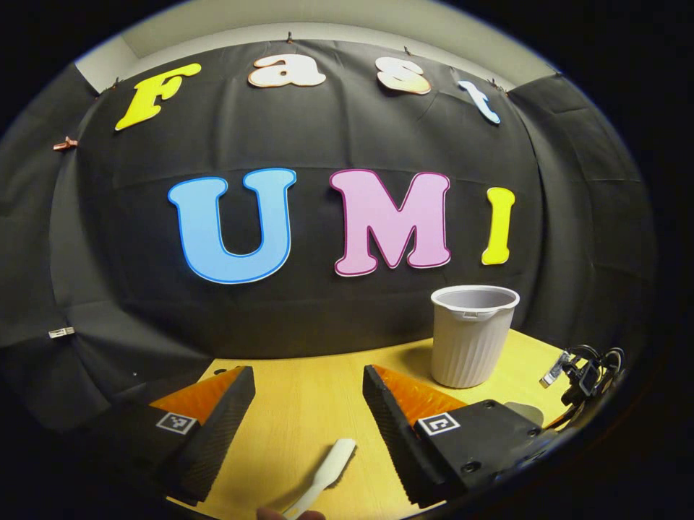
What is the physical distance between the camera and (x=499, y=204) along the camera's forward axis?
2.254 ft

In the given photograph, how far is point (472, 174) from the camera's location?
64.2cm

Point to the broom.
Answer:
(327, 466)

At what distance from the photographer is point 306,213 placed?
55.1cm

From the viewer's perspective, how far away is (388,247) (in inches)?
23.98

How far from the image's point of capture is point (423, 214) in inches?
24.32

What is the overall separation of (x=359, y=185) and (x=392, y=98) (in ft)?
1.264

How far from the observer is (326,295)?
1.950ft

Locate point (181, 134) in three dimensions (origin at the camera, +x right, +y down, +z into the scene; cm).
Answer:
(-42.8, -40.4, 42.3)

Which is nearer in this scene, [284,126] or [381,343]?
[284,126]

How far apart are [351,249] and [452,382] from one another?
0.466m

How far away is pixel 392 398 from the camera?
100 mm

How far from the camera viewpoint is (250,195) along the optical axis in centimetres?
50.2

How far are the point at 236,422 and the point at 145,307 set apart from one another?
0.639 meters

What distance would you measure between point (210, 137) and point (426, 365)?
917mm

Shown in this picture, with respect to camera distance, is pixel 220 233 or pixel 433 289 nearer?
pixel 220 233

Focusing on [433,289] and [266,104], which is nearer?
[266,104]

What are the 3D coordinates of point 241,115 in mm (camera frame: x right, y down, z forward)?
(-257, -450, 459)
